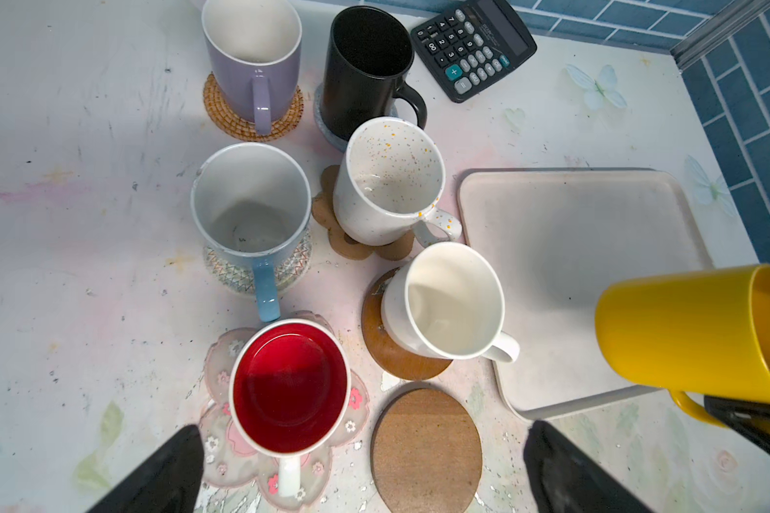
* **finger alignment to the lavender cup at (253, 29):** left by 110 mm, up by 122 mm
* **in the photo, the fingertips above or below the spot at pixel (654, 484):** above
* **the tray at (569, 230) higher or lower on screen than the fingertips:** higher
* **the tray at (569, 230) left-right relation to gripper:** right
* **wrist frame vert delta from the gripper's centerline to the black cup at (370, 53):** up by 101 mm
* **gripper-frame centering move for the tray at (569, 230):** right by 281 mm, down by 94 mm
